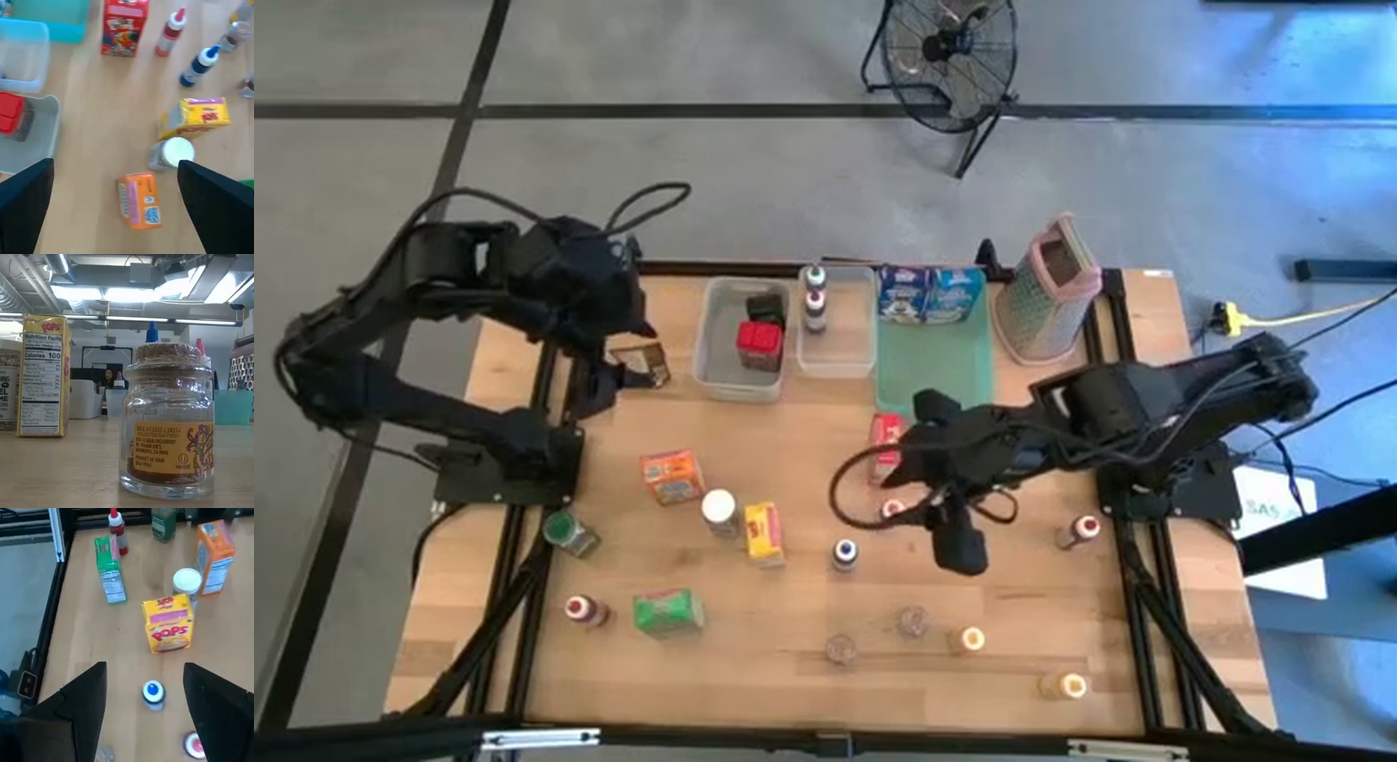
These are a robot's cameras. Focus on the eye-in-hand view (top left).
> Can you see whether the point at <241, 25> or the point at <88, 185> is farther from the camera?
I think the point at <241, 25>.
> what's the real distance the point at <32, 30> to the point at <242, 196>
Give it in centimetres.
That's roughly 47.2 cm.
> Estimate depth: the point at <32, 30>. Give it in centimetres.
Close to 43.2 cm.
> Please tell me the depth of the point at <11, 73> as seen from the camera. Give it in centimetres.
Roughly 44.7 cm from the viewpoint.
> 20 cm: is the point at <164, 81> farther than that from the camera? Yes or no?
yes
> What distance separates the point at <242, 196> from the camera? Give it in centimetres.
7.5 cm from the camera.
